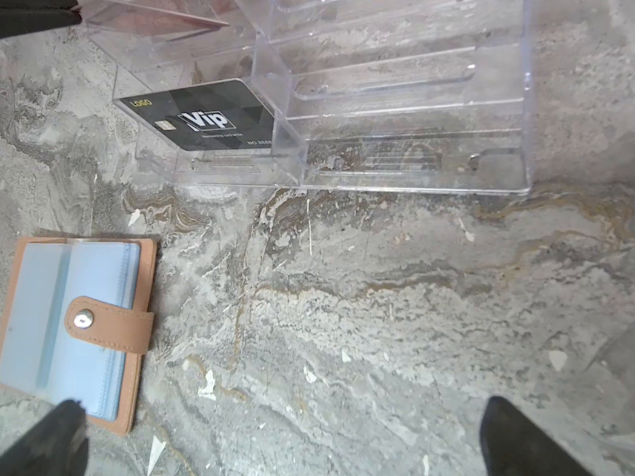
**In order to align with the black card, should the arm translate left or right? Tell me briefly.**
Going by the photo, left.

**What is the projected distance from the fingertips to the black card along the approach direction (millimetres)? Tell me briefly.**
Around 136 mm forward.

